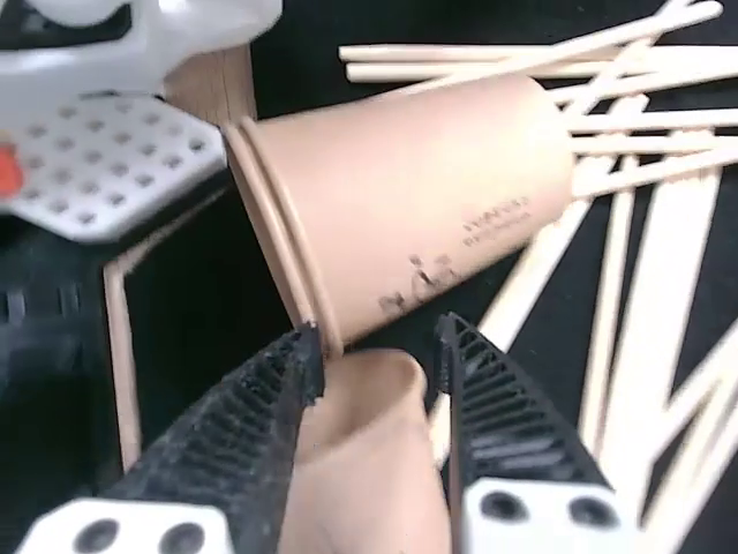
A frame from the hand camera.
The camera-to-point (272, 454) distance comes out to 0.097 m.
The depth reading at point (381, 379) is 0.162 m.
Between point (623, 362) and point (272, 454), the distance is 0.168 m.
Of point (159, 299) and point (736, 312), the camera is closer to point (159, 299).
